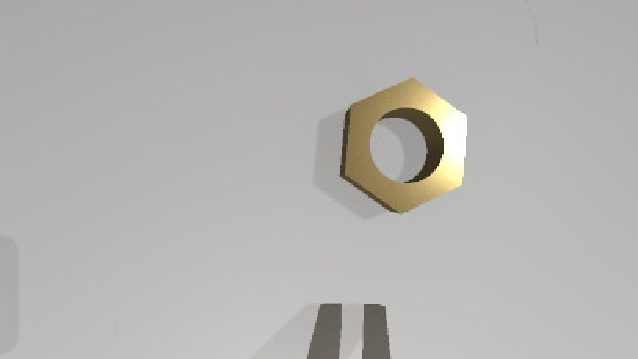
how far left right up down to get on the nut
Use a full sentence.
In the wrist camera view, aligning the jaws with the nut takes a move of 28 mm to the right and 55 mm up.

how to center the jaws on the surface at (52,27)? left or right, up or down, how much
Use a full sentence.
The gripper is lined up with the surface at (52,27) once it moves 102 mm to the left and 89 mm up.

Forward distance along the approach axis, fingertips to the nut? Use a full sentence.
The approach-axis offset between the TCP and the nut is 24 mm.

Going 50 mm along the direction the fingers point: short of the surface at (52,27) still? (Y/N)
N.

